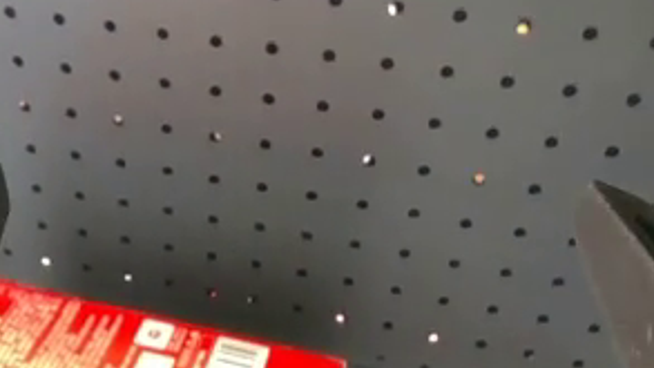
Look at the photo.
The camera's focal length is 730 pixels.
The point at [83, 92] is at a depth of 35.2 cm.
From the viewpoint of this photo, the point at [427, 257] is 37.5 cm away.
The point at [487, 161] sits 34.1 cm from the camera.
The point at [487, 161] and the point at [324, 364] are 11.9 cm apart.
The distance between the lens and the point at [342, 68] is 32.6 cm.
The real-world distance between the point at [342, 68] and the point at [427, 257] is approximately 11.0 cm.
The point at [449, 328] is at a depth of 39.8 cm.
